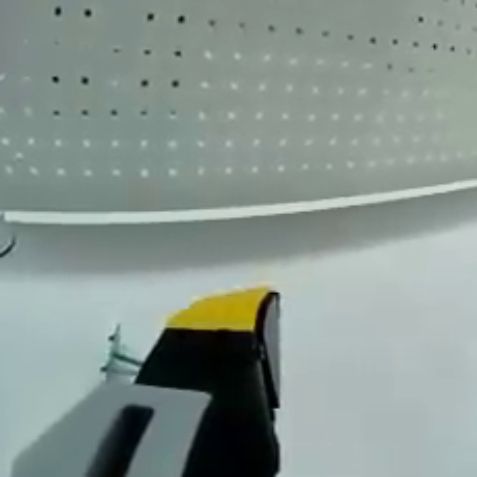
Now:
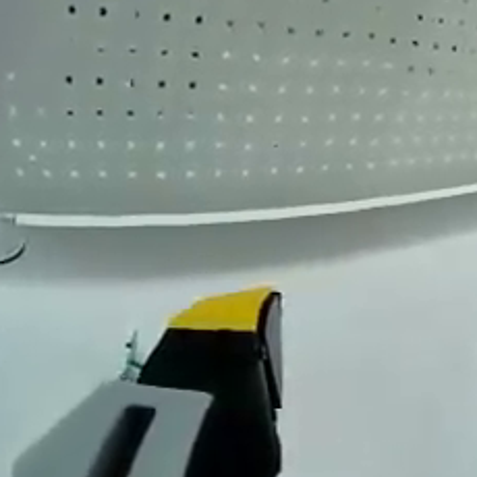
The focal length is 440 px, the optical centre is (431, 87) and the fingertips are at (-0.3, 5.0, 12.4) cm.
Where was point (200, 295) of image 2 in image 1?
[198, 295]
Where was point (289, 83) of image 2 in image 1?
[269, 81]
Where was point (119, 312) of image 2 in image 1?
[102, 306]
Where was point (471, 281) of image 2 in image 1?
[453, 278]
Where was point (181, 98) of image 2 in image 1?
[164, 97]
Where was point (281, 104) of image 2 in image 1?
[261, 102]
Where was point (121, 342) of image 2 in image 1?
[104, 335]
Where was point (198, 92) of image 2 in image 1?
[180, 90]
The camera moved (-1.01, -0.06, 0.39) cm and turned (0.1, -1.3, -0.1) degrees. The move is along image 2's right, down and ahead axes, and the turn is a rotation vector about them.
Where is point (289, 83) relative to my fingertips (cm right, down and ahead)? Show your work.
In image 1: (269, 81)
Lens distortion: small
With the camera's turn undone = (269, 81) rotated by (-0.1, 1.3, 0.1) degrees = (280, 82)
Shift in x = 280 - 289 = -9 px, too small to triangulate
Depth by eye ≈ 35.8 cm
Right of the camera ≈ -12.0 cm
Down from the camera ≈ -0.3 cm
From the fingertips = (right, down, depth) - fingertips = (-12.0, -0.3, 35.8) - (-0.3, 5.0, 12.4) = (-11.7, -5.3, 23.4) cm
Between the fingers? no
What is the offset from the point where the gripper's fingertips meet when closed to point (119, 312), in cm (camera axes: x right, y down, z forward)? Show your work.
In image 1: (102, 306)
Lens distortion: too large to triangulate
Depth by eye ≈ 20.6 cm
Right of the camera ≈ -20.6 cm
Down from the camera ≈ 14.8 cm
From the fingertips = (right, down, depth) - fingertips = (-20.6, 14.8, 20.6) - (-0.3, 5.0, 12.4) = (-20.3, 9.8, 8.2) cm
Between the fingers? no
